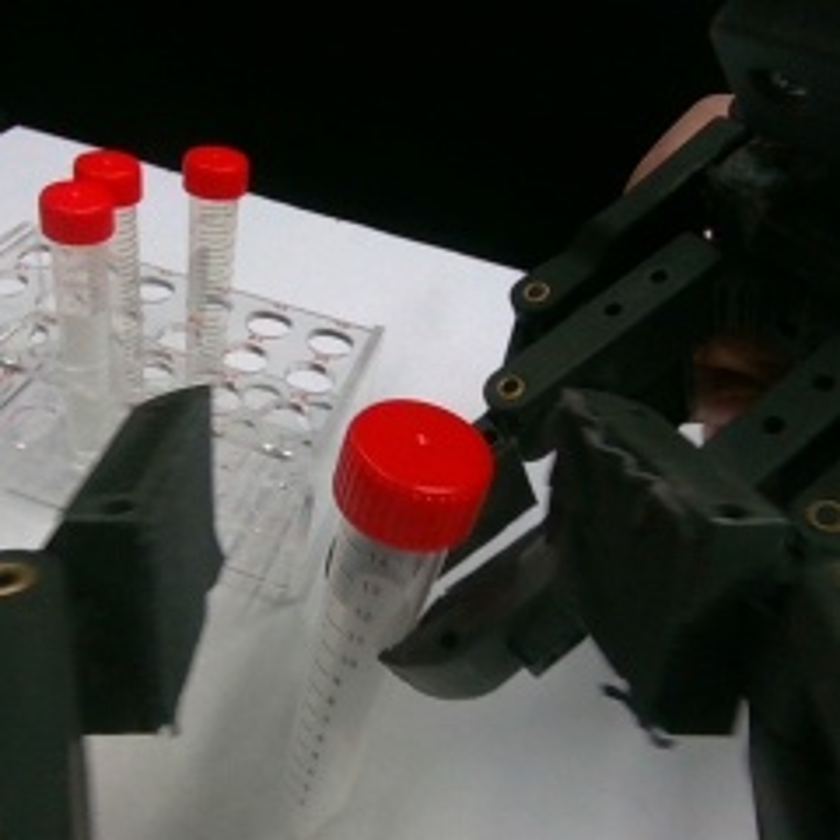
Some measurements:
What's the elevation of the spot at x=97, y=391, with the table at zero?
Approximately 61 mm
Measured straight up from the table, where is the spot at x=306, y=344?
Approximately 68 mm
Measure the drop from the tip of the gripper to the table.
Approximately 150 mm
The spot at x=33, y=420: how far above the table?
Approximately 21 mm
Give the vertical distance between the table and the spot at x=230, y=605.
Approximately 0 mm
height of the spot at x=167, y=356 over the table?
Approximately 66 mm
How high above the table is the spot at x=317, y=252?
Approximately 0 mm
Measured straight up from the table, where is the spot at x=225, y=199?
Approximately 116 mm
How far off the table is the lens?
Approximately 229 mm
